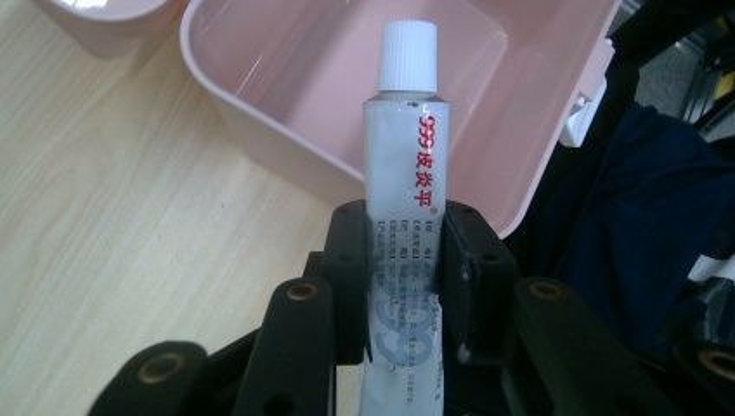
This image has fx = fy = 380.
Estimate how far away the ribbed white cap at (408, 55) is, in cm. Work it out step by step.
Real size ≈ 1.4 cm
Edge pixels: (379, 54), (435, 56)
Size in the image = √((435 - 379)² + (56 - 54)²) = 56 px
Distance = focal length · real size / size in the image = 380 · 1.4 / 56 = 9.5 cm
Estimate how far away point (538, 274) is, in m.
0.365
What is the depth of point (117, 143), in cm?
24.1
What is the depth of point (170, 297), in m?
0.243
